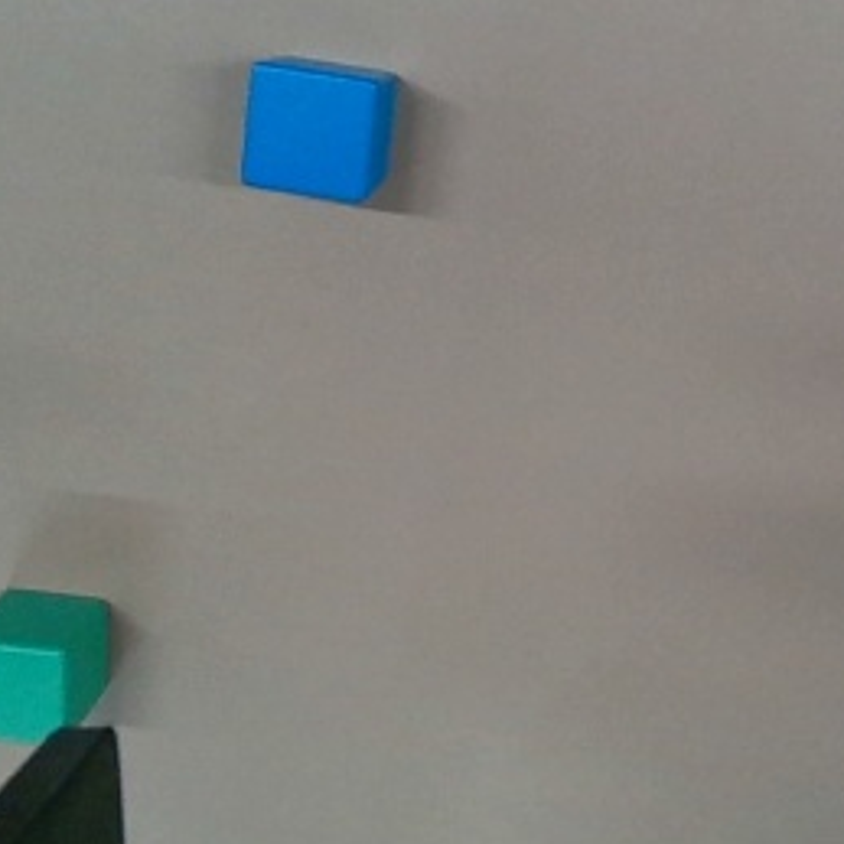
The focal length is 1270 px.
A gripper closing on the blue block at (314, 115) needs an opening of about 6cm.
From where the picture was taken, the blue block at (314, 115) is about 49cm away.
